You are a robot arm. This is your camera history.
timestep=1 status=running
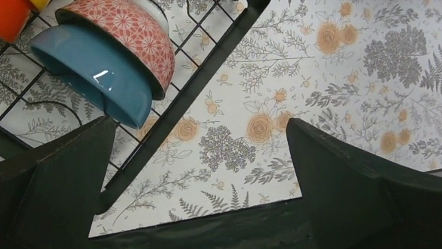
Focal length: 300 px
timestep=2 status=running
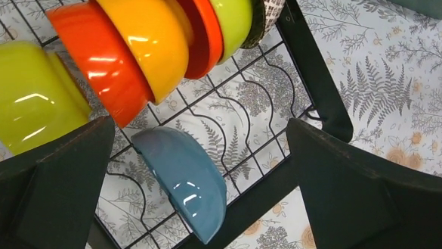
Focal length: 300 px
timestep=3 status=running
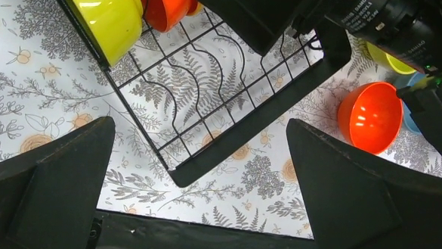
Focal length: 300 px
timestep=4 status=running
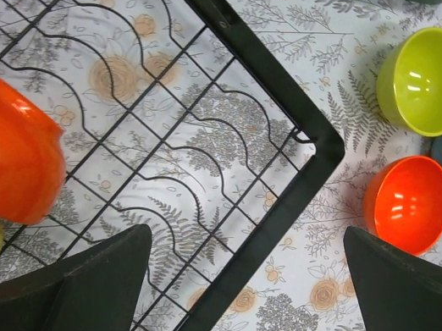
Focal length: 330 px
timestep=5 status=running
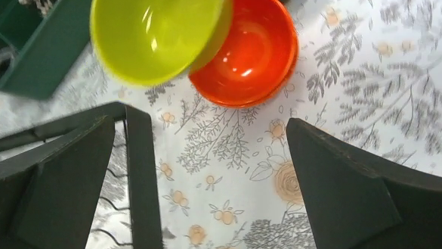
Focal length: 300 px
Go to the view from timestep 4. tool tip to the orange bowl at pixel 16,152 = 5.7 inches
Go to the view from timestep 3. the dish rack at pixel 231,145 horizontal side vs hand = right
